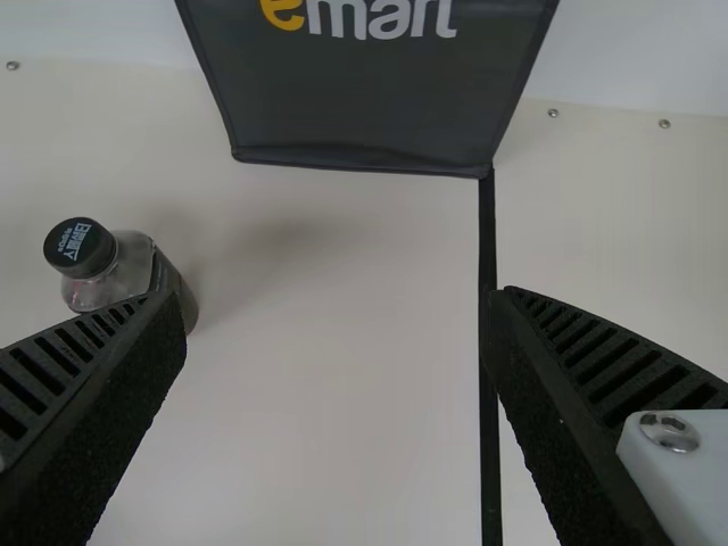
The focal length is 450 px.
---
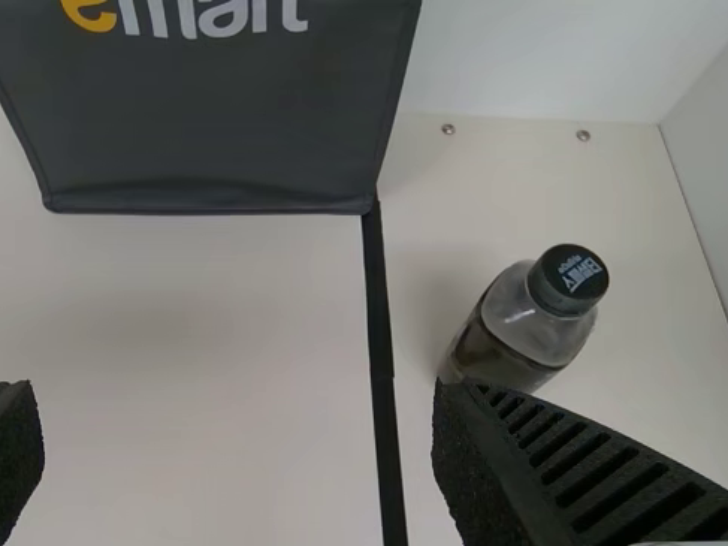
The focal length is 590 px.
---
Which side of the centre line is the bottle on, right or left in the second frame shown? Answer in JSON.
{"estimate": "right"}
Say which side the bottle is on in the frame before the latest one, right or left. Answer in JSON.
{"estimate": "left"}
